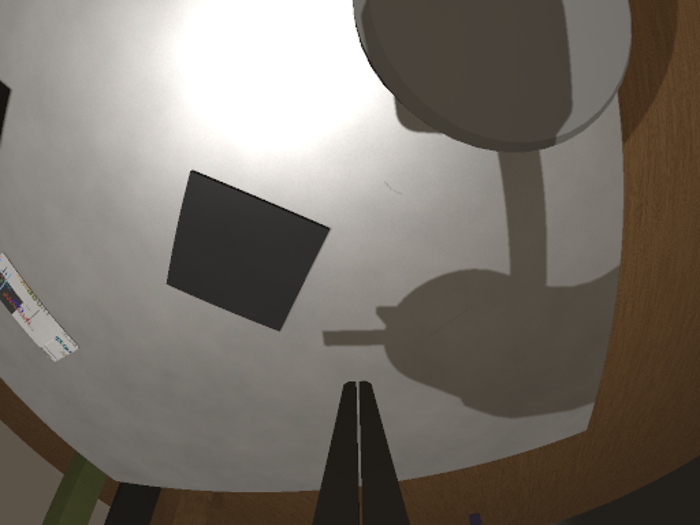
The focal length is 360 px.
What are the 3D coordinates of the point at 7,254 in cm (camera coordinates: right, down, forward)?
(-22.1, -0.5, 15.5)

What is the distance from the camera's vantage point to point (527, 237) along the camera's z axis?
140 mm

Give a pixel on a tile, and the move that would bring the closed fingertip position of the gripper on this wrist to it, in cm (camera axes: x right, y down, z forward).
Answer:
(241, 250), offset (-4.8, -4.6, 2.9)

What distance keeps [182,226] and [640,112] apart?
123.7 cm

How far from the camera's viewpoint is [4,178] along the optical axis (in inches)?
5.03

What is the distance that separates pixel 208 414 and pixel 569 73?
0.867 ft

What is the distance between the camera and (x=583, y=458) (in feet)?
6.164

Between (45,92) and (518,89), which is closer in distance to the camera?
(518,89)

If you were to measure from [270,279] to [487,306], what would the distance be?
0.101m

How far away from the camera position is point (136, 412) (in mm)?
228

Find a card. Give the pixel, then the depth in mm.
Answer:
(33, 313), 179 mm

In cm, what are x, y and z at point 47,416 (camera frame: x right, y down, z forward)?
(-33.2, 16.9, 26.5)

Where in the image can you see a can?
(499, 64)

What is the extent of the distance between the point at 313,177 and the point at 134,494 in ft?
8.672

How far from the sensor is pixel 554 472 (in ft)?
6.424

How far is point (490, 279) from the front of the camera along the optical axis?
15.2 cm

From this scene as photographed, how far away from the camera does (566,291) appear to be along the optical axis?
0.155 m

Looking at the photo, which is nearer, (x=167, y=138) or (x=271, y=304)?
(x=167, y=138)

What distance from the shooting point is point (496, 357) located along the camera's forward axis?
178mm

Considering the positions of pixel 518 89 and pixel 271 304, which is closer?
pixel 518 89
